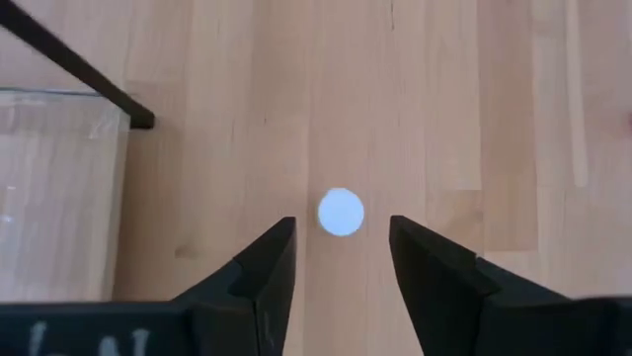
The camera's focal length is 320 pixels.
forward reach from the gripper tips to the white-capped bottle ... 6.8 centimetres
